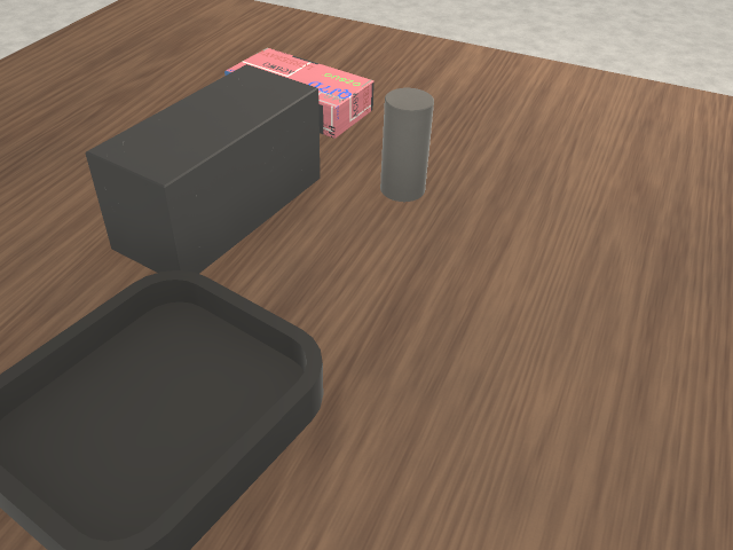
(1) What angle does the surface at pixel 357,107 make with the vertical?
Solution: 0°
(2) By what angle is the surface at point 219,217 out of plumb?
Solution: 0°
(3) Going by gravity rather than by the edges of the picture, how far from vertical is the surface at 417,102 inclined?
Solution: 90°
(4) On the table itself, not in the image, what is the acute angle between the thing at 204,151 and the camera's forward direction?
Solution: 31°
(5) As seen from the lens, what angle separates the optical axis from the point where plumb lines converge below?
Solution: 49°
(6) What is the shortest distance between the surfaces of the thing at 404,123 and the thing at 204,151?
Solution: 40 mm
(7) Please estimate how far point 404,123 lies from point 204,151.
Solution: 119 mm
